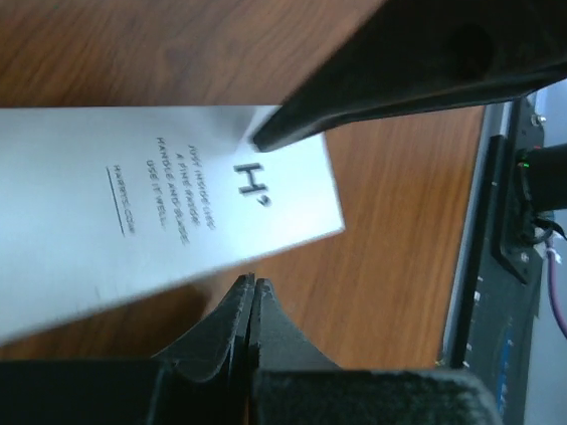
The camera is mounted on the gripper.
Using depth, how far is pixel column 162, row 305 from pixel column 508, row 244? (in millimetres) 321 millimetres
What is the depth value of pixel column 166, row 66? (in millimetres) 165 millimetres
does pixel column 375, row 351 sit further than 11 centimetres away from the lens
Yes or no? yes
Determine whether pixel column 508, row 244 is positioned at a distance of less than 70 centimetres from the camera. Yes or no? yes
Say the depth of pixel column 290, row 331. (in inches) 3.6 inches
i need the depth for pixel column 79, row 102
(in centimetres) 14.1 centimetres
